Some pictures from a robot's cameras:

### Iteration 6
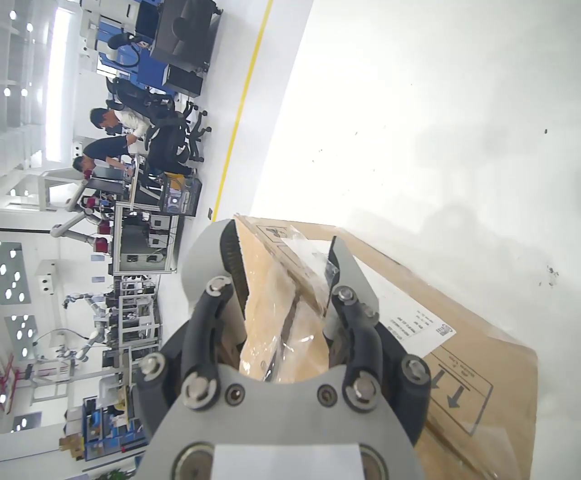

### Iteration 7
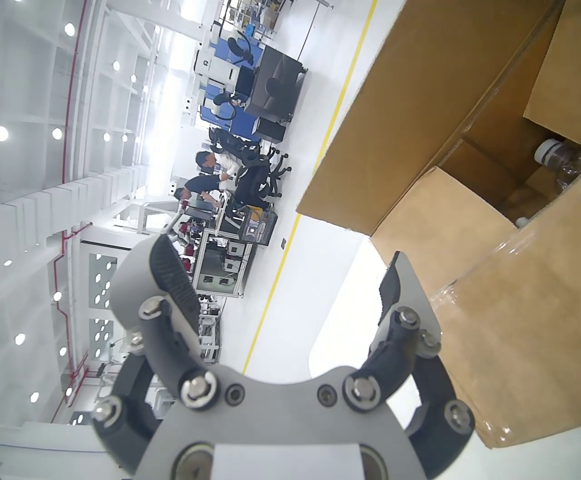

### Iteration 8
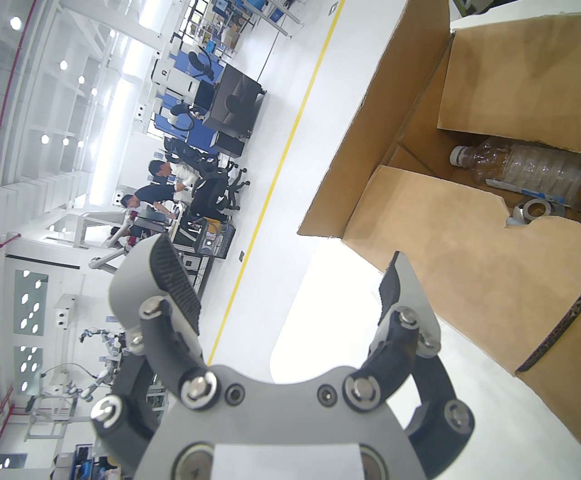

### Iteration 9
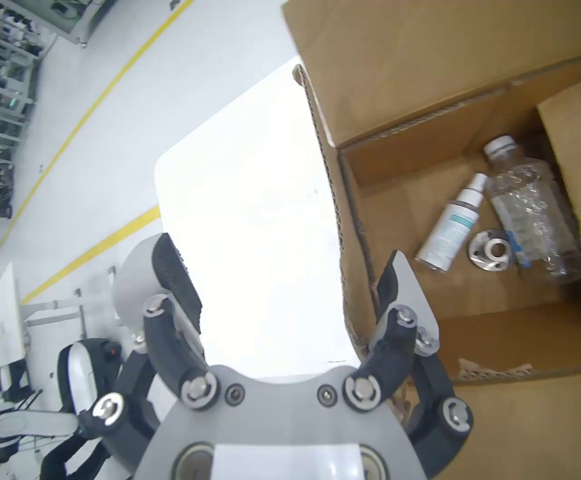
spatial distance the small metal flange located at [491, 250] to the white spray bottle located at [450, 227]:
0.07m
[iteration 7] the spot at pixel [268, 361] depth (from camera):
2.37m
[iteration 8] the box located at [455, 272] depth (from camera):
0.20m
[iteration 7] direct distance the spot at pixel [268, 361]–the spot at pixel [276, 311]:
0.56m
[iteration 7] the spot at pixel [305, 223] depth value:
2.21m
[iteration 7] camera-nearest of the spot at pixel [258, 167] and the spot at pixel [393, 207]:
The spot at pixel [393, 207]
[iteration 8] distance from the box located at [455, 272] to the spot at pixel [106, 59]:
8.55m
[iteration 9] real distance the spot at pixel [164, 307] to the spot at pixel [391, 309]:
0.09m
